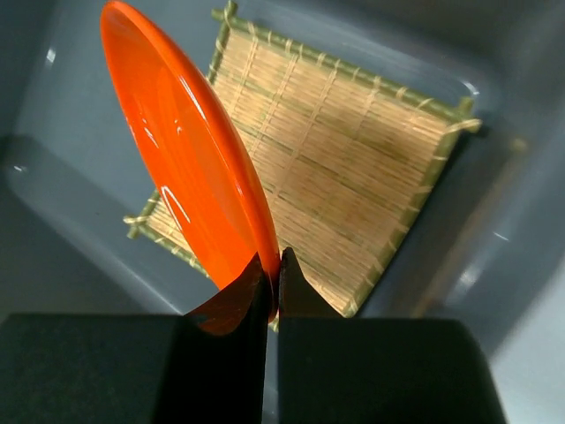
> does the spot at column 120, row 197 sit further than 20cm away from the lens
Yes.
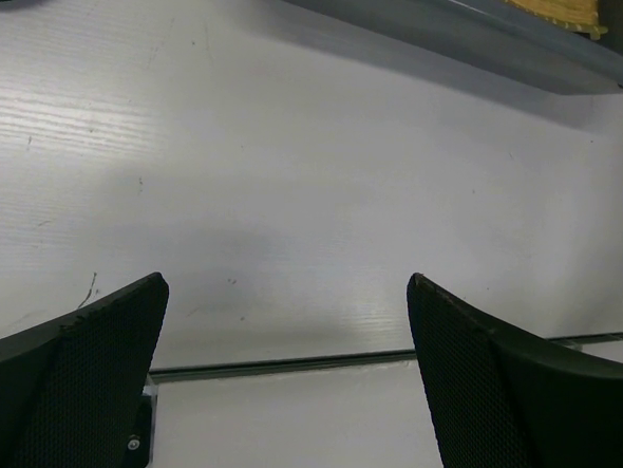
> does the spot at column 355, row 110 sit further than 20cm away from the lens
Yes.
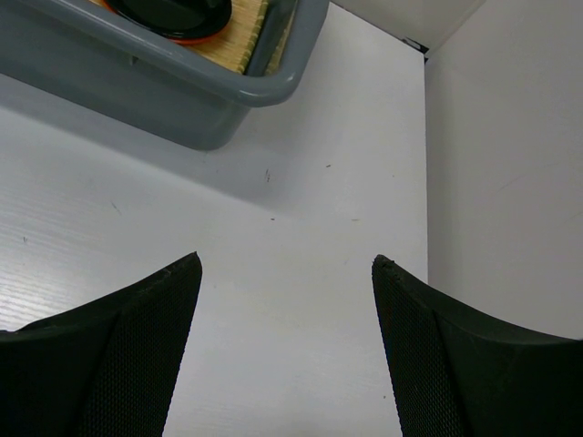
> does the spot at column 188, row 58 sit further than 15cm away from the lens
Yes.
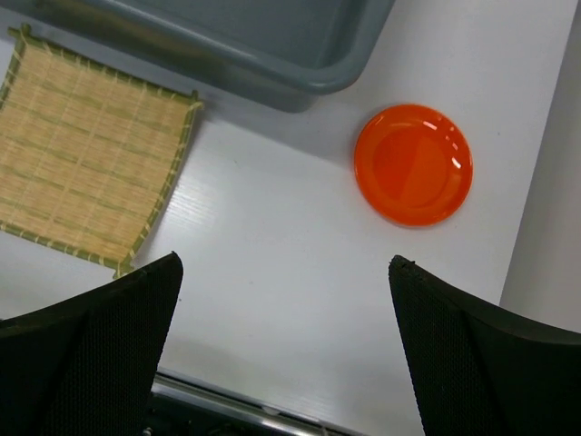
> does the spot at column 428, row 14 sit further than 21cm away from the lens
Yes.
